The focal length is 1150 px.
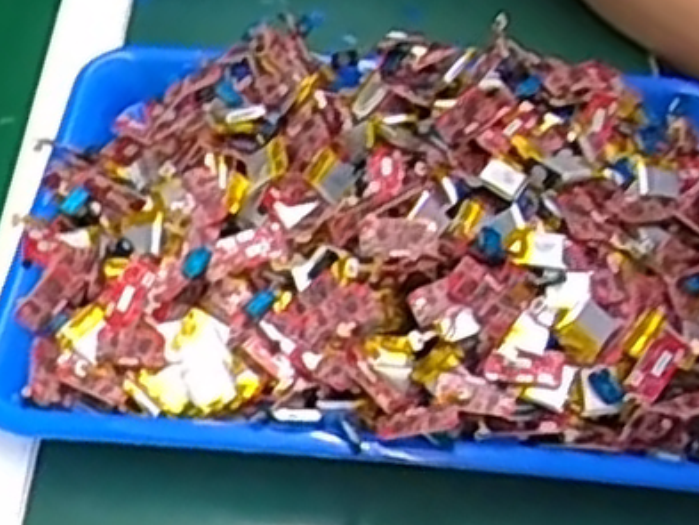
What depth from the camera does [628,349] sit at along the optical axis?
0.449 m

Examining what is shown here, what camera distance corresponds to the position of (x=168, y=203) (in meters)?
0.498

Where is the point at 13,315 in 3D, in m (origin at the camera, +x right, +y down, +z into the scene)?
(-0.141, 0.022, 0.475)

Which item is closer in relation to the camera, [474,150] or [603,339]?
[603,339]

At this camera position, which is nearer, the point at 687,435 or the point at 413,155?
the point at 687,435

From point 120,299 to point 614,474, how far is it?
0.683 ft

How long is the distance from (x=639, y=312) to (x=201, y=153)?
7.95 inches

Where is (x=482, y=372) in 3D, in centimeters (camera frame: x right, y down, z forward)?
(5.1, 4.3, 44.4)

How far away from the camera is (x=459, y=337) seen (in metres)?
0.449

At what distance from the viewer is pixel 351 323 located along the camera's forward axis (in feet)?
1.458

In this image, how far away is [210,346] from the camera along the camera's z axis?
17.99 inches

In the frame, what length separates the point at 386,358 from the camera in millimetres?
452

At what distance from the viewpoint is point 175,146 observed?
1.690ft

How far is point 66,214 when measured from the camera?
0.506m

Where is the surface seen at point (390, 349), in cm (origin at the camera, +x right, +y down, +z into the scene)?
(1.6, 3.4, 45.2)

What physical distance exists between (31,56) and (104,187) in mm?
184

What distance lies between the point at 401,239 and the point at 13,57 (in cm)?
31.9

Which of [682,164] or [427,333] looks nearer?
[427,333]

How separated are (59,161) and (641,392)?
0.901 ft

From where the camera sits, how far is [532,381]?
1.446 ft

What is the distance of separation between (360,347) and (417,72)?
186mm
